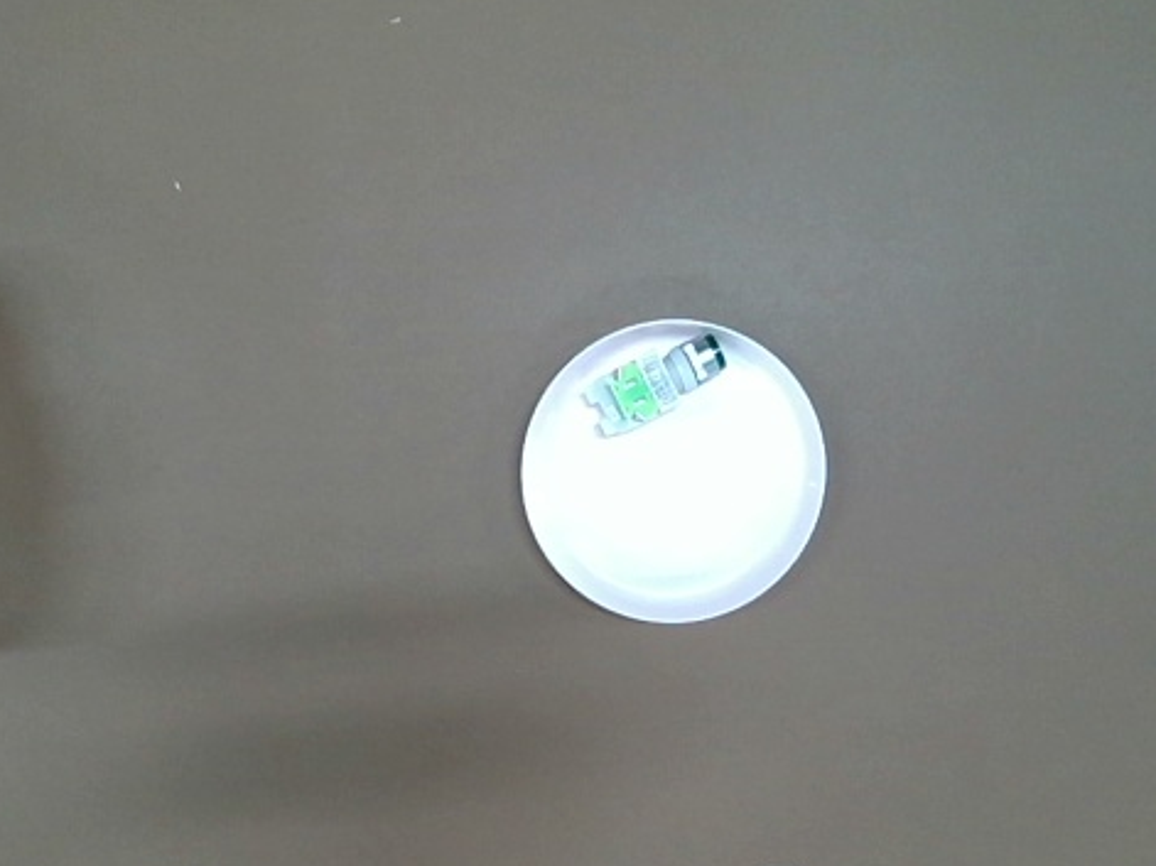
From this vantage point, how far off is the plate at 695,506?
(A) 23.4 inches
(B) 38.1 inches
Answer:
A
Planning a pinch grasp on the plate at 695,506: how wide is it?
(A) 7.3 inches
(B) 15.5 inches
Answer:
A
Tell me how far into the scene the component at 639,393 sits, measured from the camera.
(A) 32.4 inches
(B) 22.0 inches
(C) 14.9 inches
Answer:
B
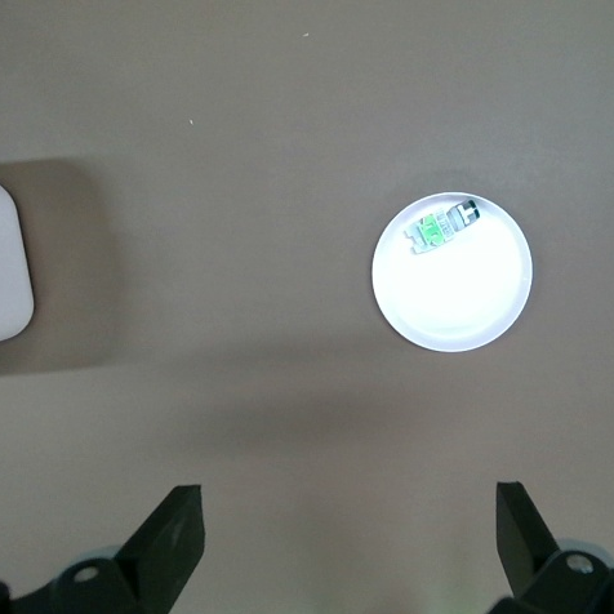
From this vantage point, how far off is the pink plate at 453,275?
(A) 42.8 inches
(B) 23.3 inches
Answer:
B
Planning a pinch grasp on the pink plate at 453,275: how wide is it?
(A) 4.5 inches
(B) 7.3 inches
Answer:
B
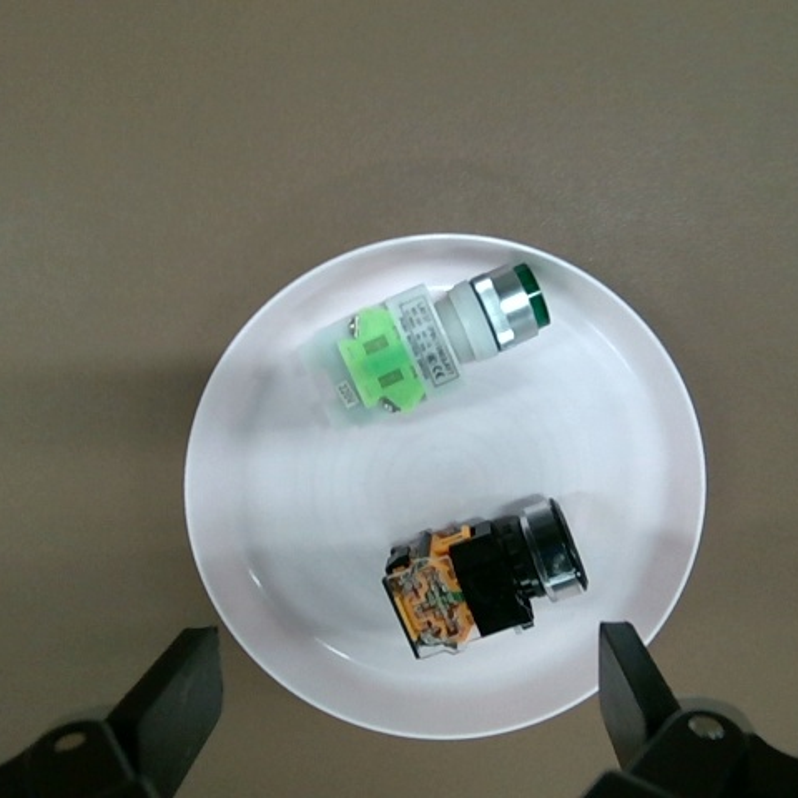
From this vantage point, how far off is the orange switch at 482,586?
(A) 8.7 inches
(B) 5.0 inches
Answer:
A
Planning a pinch grasp on the pale pink plate at 581,434: how wide is it?
(A) 1.6 inches
(B) 3.4 inches
(C) 15.6 inches
(D) 7.3 inches
Answer:
D
